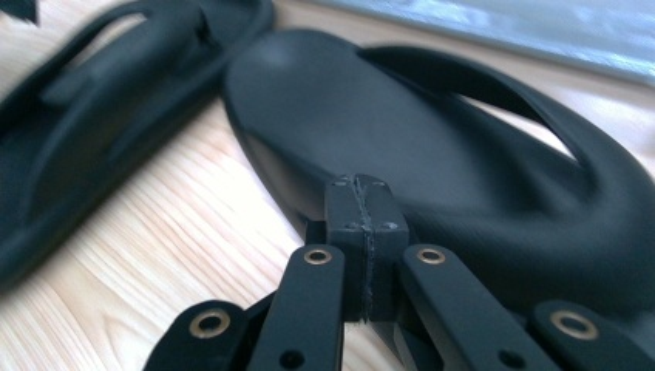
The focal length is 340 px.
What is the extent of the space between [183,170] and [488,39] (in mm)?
208

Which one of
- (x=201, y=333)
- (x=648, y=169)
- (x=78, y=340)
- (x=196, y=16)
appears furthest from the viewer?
(x=196, y=16)

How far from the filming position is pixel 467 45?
213 millimetres

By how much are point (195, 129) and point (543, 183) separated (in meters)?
0.203

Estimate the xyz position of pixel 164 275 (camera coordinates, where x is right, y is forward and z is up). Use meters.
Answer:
(-0.089, 0.184, -0.050)

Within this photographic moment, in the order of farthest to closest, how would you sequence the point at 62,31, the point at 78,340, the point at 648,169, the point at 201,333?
the point at 62,31 > the point at 78,340 > the point at 648,169 > the point at 201,333

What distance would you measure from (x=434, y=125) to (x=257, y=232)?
0.110 metres

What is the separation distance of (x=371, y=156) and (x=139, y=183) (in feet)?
0.501

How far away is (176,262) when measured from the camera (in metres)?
0.186

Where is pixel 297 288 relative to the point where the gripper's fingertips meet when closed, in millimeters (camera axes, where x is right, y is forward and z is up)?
(-14, -50, -13)

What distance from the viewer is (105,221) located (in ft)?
0.686

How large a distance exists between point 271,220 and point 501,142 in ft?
0.400

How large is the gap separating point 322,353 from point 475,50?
21.6cm

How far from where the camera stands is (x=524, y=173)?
136 millimetres

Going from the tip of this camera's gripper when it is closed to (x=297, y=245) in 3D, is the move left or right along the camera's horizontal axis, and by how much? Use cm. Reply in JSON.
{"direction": "left", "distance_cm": 2.4}

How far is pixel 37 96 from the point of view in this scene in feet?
0.732

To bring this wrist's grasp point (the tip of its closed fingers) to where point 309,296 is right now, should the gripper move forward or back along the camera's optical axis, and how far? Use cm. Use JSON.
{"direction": "back", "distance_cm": 5.2}

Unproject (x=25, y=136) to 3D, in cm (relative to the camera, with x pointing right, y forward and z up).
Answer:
(-19.9, 22.1, 3.2)

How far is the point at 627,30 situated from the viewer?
0.187 m

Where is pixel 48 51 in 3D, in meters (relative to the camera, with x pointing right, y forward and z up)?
(-0.263, 0.315, 0.126)

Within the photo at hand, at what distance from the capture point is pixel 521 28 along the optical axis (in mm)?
203

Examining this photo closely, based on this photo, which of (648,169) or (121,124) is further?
(121,124)

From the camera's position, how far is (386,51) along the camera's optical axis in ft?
0.648

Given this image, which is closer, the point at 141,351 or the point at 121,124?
the point at 141,351

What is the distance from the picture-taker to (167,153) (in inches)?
8.82

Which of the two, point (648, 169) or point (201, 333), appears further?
point (648, 169)

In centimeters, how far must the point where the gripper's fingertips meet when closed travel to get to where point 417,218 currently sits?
2.4
